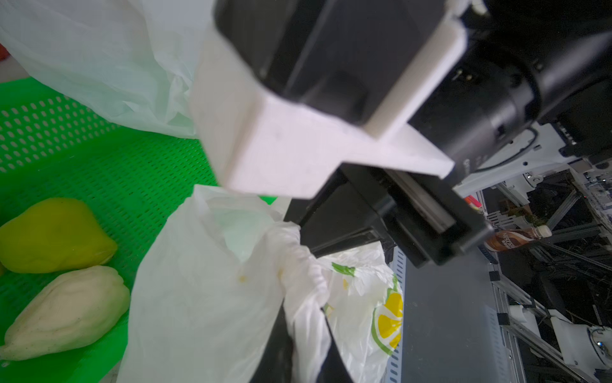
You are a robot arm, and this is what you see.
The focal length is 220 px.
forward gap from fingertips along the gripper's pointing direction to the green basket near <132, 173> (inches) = 9
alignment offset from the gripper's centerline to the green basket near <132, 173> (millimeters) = 251 to the left; 41 down
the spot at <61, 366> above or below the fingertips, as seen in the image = below
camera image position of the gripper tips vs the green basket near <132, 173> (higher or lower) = lower
